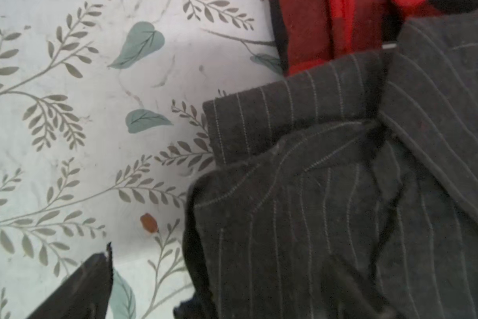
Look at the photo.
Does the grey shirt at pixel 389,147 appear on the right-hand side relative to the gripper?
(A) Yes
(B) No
A
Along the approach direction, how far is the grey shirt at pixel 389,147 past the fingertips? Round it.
4 cm
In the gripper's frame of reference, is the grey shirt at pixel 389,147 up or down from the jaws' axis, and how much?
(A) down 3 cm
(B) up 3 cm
B
